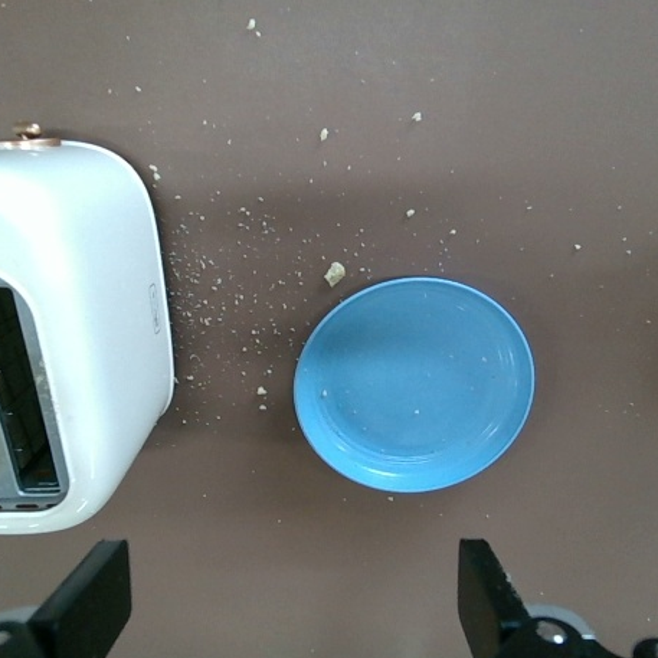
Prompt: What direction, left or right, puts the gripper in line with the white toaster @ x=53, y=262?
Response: Left.

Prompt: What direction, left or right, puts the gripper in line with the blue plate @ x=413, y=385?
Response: Right.

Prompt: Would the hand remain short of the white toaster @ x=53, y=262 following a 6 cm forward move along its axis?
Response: Yes.

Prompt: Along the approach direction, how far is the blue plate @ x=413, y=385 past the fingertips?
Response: 12.3 in.

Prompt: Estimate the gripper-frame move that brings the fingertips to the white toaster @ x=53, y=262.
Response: 5.2 in to the left / 3.6 in up / 5.0 in forward.

